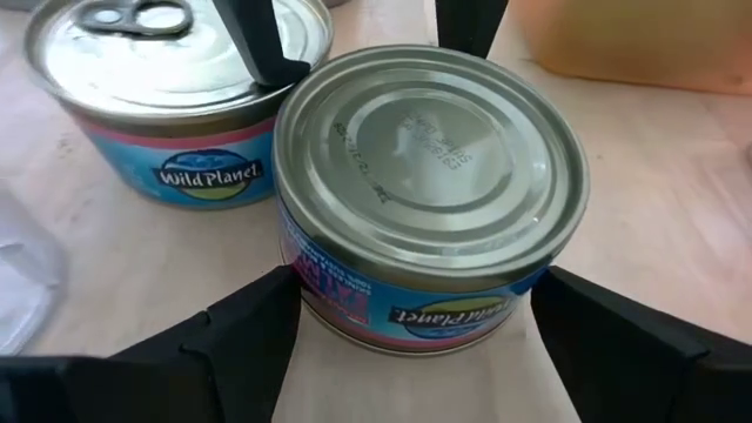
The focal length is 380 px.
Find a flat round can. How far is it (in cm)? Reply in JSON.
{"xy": [429, 201], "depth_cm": 8.4}
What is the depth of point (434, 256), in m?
0.08
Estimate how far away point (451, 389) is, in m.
0.11
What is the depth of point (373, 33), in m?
0.23
